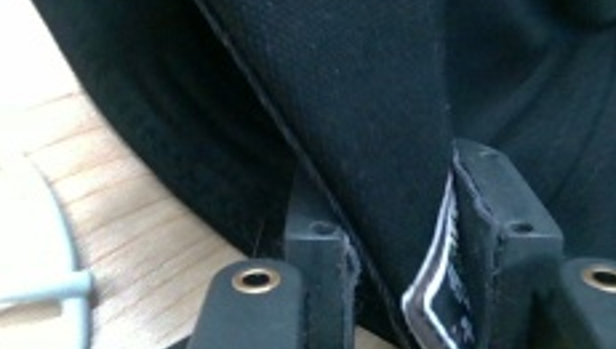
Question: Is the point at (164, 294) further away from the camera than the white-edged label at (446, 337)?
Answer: Yes

